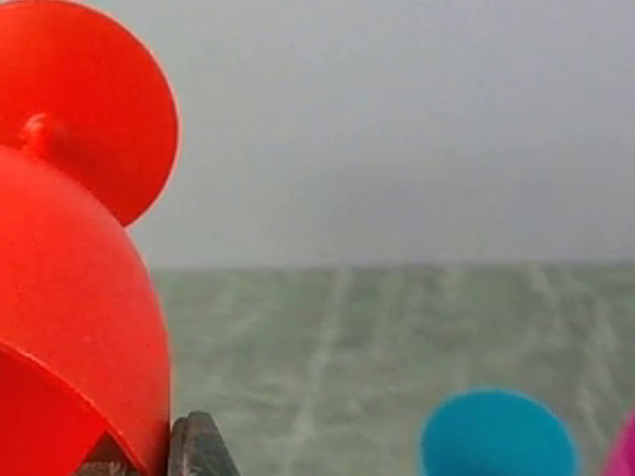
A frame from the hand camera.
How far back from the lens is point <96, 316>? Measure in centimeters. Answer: 12.4 cm
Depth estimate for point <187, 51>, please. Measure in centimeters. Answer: 58.1 cm
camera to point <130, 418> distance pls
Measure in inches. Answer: 4.5 in
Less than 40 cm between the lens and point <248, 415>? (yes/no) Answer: no
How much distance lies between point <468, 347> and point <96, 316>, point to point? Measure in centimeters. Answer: 63.3 cm
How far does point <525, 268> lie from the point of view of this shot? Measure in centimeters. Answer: 78.4 cm
